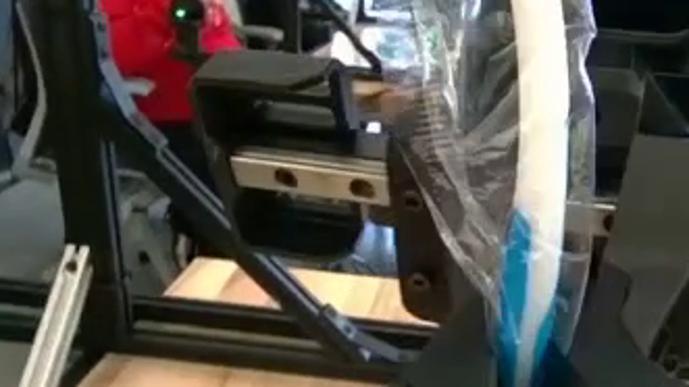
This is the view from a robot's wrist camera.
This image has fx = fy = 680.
| distance between the spot at (477,296) and the spot at (171,167) (cm) | 49.1 |
| the spot at (165,186) camera depth (cm) | 56.9 |
| the spot at (40,304) depth value (cm) | 69.4 |
